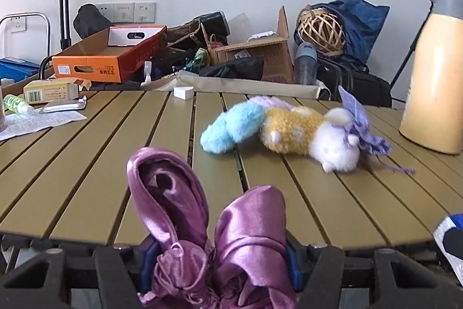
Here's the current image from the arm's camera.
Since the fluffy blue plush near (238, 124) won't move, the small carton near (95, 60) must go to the right in the image to meet it.
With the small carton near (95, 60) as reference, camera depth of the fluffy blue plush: closer.
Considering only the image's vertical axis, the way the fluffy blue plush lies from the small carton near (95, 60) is down.
